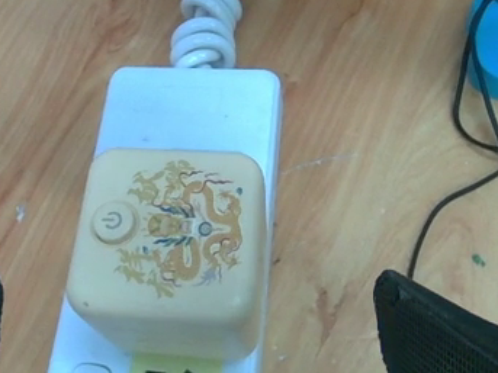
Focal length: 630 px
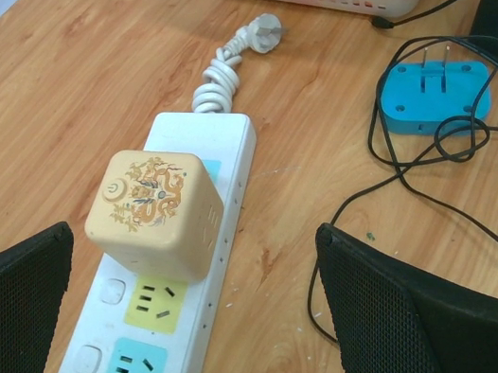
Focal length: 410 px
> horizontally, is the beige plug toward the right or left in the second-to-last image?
Left
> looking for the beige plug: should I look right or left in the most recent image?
Left
